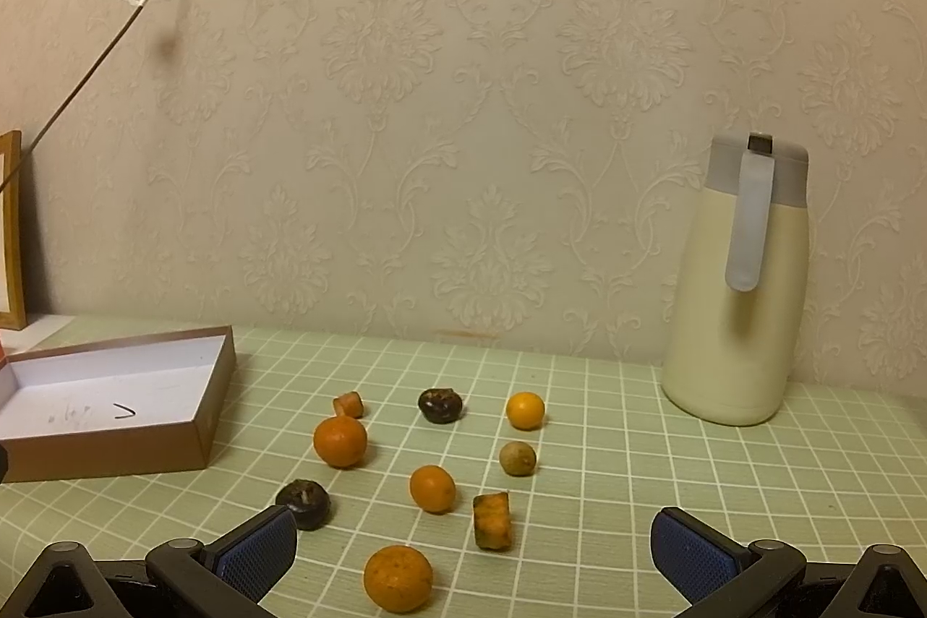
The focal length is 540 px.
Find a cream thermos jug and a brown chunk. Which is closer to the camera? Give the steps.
Cream thermos jug: at (736, 285), depth ≈ 38.7 cm
Brown chunk: at (491, 520), depth ≈ 33.6 cm
Depths: 33.6 < 38.7
Closer to the camera: brown chunk
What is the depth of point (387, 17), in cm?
49.8
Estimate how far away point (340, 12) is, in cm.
50.0
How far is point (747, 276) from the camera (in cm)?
37.9
